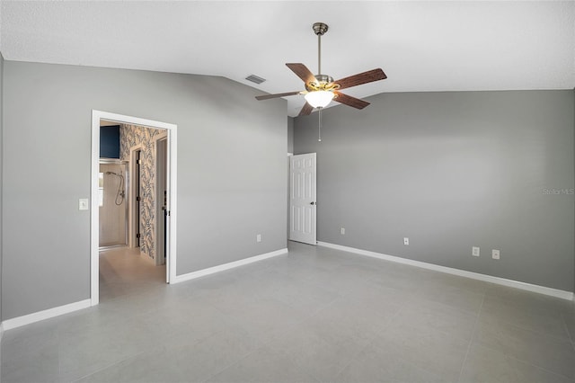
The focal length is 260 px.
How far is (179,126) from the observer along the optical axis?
3404mm

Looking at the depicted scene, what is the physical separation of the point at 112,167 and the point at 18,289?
363cm

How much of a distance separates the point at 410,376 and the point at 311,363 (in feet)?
2.21

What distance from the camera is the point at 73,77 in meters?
2.61

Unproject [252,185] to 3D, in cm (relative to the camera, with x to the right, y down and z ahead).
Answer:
(-59, -10, 429)

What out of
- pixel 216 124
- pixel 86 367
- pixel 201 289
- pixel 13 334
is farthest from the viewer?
pixel 216 124

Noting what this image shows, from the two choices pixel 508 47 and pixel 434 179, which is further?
pixel 434 179

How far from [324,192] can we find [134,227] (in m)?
3.97

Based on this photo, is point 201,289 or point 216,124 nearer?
point 201,289

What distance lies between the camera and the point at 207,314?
2572mm

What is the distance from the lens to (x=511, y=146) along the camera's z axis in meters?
3.36

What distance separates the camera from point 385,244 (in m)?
4.51

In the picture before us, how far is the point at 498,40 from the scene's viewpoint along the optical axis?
2279 mm

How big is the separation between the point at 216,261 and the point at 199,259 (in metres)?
0.28

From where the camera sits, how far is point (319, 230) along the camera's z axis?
18.0 feet

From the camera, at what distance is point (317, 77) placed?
218cm

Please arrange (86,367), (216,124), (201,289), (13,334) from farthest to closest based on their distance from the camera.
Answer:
1. (216,124)
2. (201,289)
3. (13,334)
4. (86,367)

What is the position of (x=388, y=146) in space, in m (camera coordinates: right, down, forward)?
(1.75, -0.79, 4.46)

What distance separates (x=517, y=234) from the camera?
3340 mm

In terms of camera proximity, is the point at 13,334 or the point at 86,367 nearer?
the point at 86,367

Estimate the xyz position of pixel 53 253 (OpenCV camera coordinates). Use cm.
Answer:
(-229, 61, 252)

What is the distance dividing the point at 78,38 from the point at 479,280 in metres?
5.28

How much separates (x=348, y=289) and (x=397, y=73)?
2871 mm
